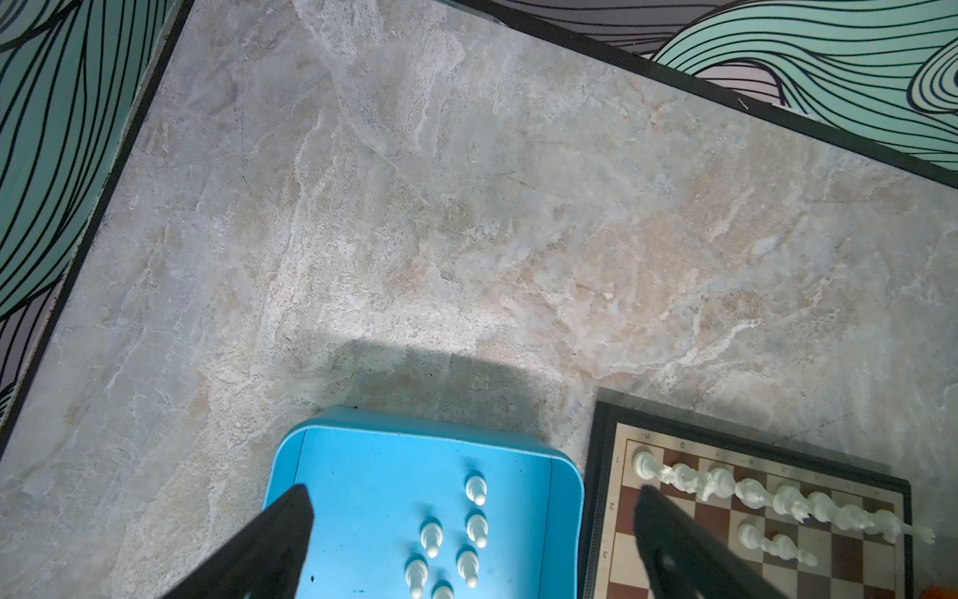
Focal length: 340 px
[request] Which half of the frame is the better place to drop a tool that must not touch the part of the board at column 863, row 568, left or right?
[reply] Left.
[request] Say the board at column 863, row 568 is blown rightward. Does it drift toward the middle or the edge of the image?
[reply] The edge.
